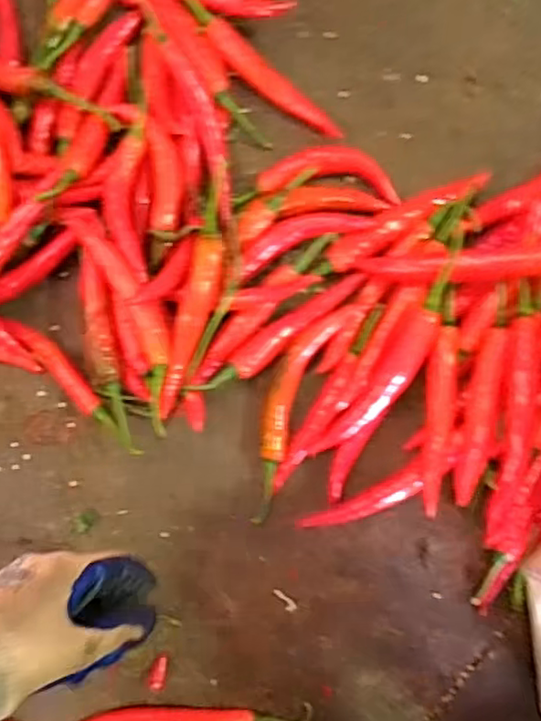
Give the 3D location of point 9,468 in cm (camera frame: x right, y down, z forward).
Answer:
(-21.2, 8.8, 49.0)

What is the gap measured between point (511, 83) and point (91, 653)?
51.4 centimetres

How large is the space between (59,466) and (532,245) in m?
0.390

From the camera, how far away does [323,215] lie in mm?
496

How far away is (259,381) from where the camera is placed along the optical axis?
506 millimetres

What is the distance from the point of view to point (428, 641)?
478 millimetres

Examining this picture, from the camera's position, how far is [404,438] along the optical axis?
487 millimetres

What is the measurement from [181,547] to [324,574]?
11.5cm

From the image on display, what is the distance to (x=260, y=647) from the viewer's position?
0.476 m

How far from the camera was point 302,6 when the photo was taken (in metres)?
0.534

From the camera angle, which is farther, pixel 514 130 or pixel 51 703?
pixel 514 130

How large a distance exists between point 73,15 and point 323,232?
26.6 centimetres

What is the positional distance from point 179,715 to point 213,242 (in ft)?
1.208

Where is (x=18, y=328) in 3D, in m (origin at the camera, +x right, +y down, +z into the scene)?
(-0.198, -0.025, 0.484)

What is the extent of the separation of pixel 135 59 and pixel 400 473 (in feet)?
1.268

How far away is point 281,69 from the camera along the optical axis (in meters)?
0.525

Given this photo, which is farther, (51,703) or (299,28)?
(299,28)

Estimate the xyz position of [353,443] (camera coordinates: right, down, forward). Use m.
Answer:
(0.062, 0.064, 0.477)

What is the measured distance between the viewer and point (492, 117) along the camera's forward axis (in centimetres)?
52.6

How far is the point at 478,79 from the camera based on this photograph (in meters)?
0.531

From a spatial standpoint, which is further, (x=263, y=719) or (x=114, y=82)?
(x=114, y=82)
